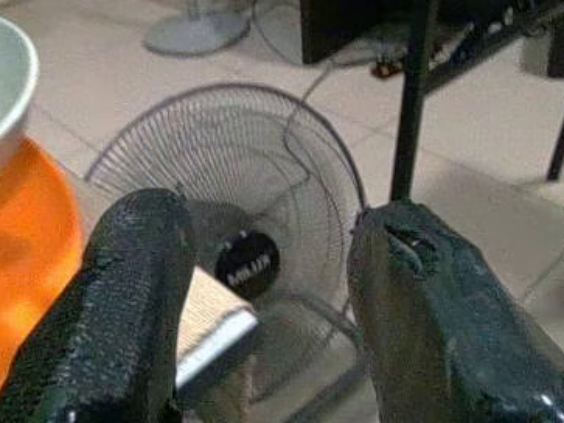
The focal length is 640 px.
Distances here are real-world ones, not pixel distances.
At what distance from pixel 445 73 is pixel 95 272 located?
2.709 ft

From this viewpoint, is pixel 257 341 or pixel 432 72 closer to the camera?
pixel 257 341

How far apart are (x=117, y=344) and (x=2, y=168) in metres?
0.285

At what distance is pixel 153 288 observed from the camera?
0.071 meters

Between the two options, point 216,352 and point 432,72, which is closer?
point 216,352

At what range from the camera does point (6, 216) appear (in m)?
0.301

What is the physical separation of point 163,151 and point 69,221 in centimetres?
52.1

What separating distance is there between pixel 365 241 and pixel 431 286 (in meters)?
0.019

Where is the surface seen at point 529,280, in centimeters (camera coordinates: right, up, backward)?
(41.4, -11.6, -112.3)

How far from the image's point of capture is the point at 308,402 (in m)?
0.971

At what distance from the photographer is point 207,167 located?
0.841 meters

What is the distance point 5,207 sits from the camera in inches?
12.02

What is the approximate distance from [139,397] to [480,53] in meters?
0.864

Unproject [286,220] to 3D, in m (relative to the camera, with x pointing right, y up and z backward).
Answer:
(0.006, -0.012, -0.919)

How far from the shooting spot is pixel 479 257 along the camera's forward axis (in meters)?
0.078

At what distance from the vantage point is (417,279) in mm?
74

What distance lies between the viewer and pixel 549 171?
1335 millimetres

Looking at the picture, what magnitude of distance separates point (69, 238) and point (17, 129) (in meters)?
0.056

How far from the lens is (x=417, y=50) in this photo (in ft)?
2.566

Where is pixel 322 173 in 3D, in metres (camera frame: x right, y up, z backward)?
(0.055, 0.053, -0.894)
